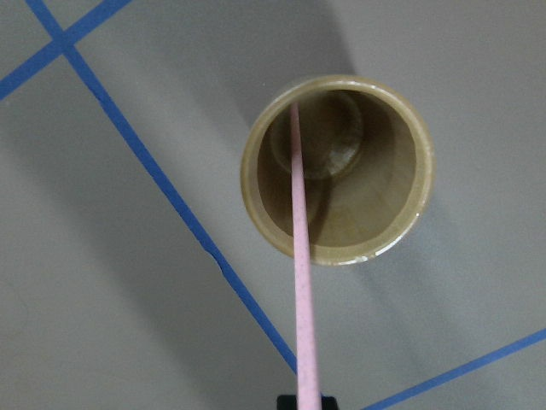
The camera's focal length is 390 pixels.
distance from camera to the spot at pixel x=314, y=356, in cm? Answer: About 13.3 cm
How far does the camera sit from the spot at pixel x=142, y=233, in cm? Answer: About 31.4 cm
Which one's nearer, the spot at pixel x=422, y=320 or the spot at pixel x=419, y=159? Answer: The spot at pixel x=419, y=159
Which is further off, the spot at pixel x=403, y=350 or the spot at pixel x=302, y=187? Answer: The spot at pixel x=403, y=350
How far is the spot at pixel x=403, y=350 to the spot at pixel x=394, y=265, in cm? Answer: About 8.4 cm
